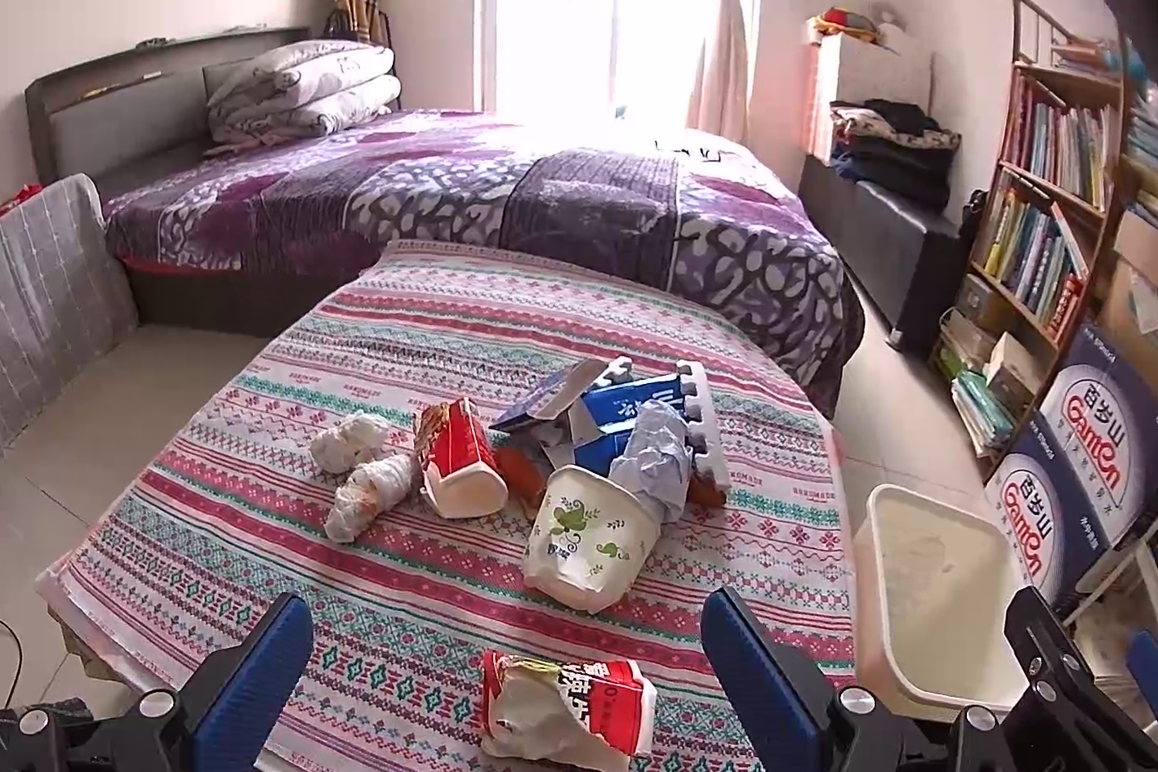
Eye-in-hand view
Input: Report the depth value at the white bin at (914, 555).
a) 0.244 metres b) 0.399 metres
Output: b
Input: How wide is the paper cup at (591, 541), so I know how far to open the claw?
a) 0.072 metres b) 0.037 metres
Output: a
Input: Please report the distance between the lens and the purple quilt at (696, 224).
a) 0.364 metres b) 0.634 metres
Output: b
